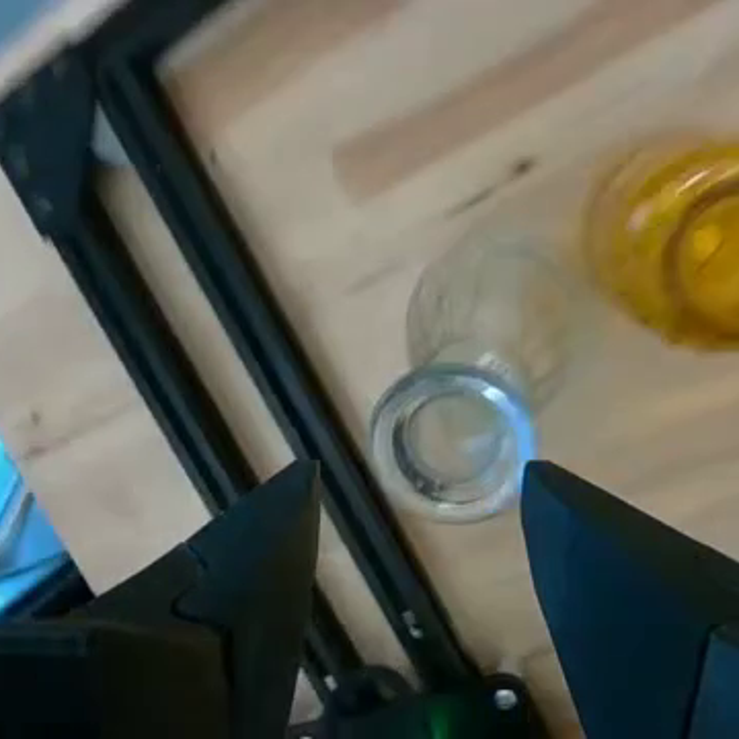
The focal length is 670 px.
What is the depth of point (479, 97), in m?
0.248
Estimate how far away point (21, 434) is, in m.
0.355
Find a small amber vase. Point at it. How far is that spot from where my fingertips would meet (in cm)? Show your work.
Where the fingertips would meet: pixel (431, 491), depth: about 11.0 cm
Small amber vase: pixel (715, 249), depth: about 15.0 cm
Ahead = object depth - fingertip depth = 15.0 - 11.0 = 4.0 cm
Right of the fingertips: about 6.8 cm
Down from the fingertips: about -4.8 cm
Straight-line distance = sqrt(ahead^2 + right^2 + down^2) = sqrt(4.0^2 + 6.8^2 + (-4.8)^2) = 9.2 cm
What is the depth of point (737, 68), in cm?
22.4
